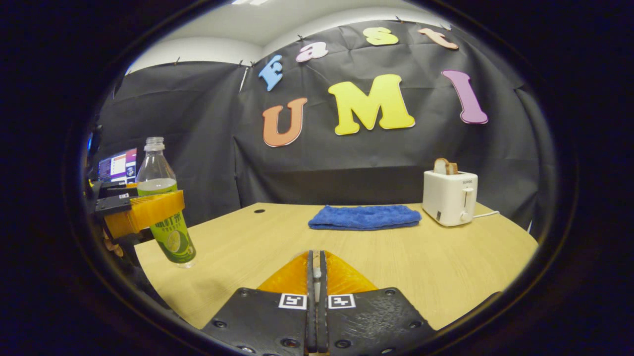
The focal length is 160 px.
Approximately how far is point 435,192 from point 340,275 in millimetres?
432

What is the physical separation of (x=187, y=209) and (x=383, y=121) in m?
1.194

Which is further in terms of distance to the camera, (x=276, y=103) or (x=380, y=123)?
(x=276, y=103)

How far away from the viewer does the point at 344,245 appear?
341 mm

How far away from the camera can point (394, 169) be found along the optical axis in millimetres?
558

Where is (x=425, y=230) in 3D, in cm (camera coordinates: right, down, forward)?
(28.4, 14.8, 33.8)

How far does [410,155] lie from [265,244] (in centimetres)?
58.8

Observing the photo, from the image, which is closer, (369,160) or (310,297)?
(310,297)

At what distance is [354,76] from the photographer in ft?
1.930

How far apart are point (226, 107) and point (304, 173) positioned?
850mm

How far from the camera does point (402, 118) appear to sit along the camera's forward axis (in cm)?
51.7

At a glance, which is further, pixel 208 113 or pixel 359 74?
pixel 208 113

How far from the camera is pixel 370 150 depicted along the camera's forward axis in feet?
1.960

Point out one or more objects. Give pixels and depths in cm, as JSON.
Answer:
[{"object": "blue towel", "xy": [364, 217], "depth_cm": 46.5}, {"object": "white toaster", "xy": [449, 198], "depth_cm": 29.9}]

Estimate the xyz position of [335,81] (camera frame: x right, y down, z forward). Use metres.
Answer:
(0.080, -0.562, 0.640)

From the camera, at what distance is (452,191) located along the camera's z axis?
0.950 feet

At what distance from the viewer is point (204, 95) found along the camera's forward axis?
2.499ft

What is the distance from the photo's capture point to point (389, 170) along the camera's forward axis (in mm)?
569
